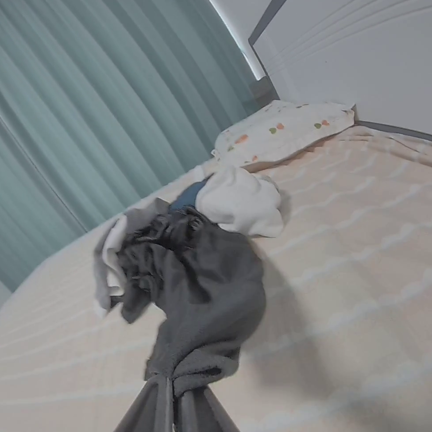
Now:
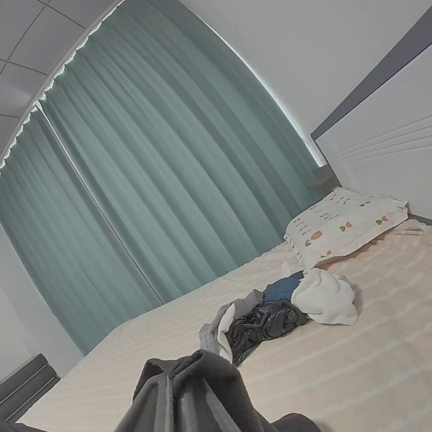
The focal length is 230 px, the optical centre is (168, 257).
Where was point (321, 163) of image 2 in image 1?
[259, 75]
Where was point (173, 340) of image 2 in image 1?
[82, 269]
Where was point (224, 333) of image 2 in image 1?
[114, 252]
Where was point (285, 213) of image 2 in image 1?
[217, 130]
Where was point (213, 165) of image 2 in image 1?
[137, 75]
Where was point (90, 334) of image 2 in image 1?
[19, 275]
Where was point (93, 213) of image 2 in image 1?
[5, 139]
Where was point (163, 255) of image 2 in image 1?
[84, 180]
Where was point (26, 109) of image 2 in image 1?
out of view
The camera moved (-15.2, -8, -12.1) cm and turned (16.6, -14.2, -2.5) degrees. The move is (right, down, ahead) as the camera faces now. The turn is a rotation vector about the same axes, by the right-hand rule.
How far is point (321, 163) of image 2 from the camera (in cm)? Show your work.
Same point in image 1: (259, 75)
Lens distortion: too large to triangulate
Estimated depth ~ 129.6 cm
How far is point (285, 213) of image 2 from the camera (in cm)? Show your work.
Same point in image 1: (217, 130)
Lens distortion: too large to triangulate
Estimated depth ~ 157.1 cm
